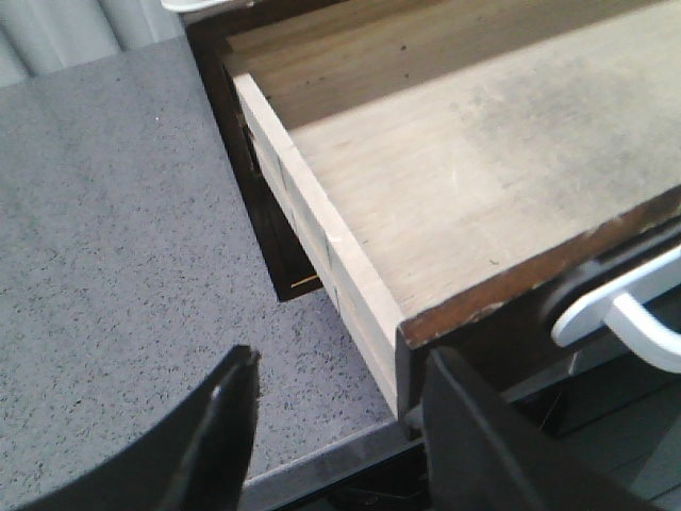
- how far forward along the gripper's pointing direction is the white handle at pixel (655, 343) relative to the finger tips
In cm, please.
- I'd say 4.6 cm.
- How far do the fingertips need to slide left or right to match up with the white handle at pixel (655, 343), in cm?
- 10.0 cm to the right, more or less.
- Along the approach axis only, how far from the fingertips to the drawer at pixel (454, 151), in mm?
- Something like 194 mm.
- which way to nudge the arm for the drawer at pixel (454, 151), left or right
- Easy: right.
